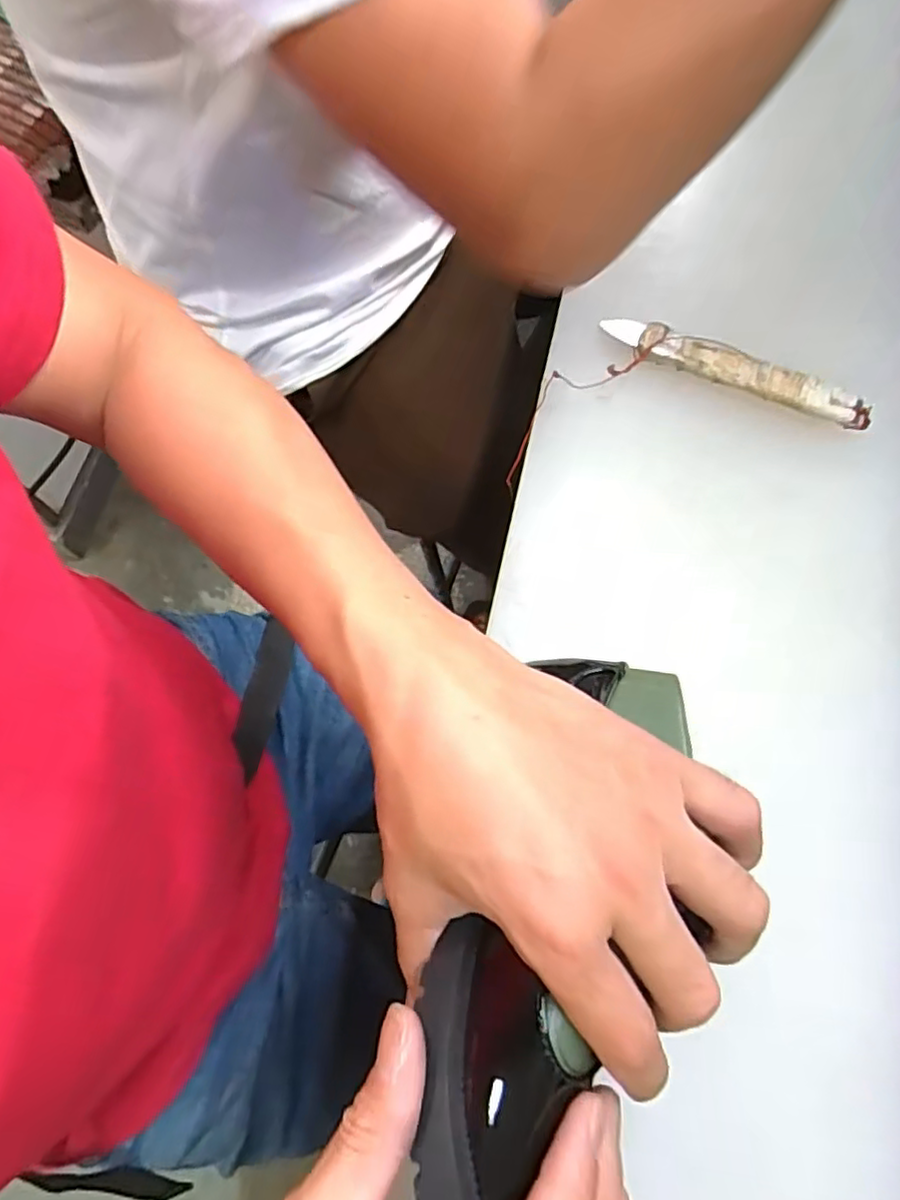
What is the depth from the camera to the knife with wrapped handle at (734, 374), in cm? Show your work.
Edges: (600, 321), (872, 418)
True span parallel to the image plane ~ 18.2 cm
Span in pixels = sqrt((872 - 600)**2 + (418 - 321)**2) = 289 px
Focal length ~ 650 px
Depth = focal length * true span / span in pixels = 650 * 18.2 / 289 = 40.9 cm
